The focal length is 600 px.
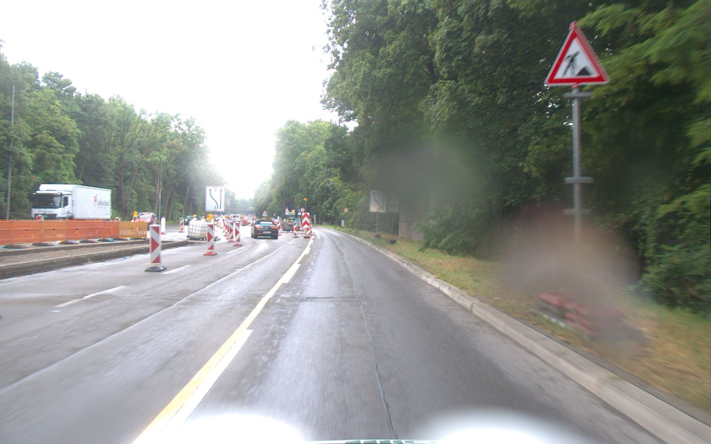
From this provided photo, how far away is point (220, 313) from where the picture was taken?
949 cm

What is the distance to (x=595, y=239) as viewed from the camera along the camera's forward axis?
17.9 metres

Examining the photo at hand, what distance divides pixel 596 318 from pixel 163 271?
12.6m

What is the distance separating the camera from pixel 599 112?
14912mm

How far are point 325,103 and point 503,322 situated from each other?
2003 inches

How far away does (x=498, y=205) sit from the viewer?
26.0 m

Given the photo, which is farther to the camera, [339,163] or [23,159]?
[339,163]

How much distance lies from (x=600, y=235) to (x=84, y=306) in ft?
46.4

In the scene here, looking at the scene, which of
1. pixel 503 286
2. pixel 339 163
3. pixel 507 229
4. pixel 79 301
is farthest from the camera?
pixel 339 163

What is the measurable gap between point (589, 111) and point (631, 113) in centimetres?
93

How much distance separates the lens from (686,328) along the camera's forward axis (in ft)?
25.1

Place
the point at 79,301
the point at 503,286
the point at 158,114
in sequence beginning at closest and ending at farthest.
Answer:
the point at 79,301 → the point at 503,286 → the point at 158,114

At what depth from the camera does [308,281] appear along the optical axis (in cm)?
1467

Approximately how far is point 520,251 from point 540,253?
0.75 m

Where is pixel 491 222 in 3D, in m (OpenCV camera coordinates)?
(5.99, 0.17, 27.50)

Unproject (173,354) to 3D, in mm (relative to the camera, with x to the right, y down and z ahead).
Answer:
(-2109, 1458, 6732)

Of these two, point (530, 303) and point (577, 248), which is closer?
point (530, 303)

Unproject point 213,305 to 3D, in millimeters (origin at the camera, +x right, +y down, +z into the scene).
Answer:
(-2591, 1458, 10491)

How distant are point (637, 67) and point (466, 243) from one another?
14661mm

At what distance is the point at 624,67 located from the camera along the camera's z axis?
8.91 meters

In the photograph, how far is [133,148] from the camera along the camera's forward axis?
78.1 m

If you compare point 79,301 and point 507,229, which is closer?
point 79,301

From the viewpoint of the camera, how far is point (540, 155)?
14933 mm
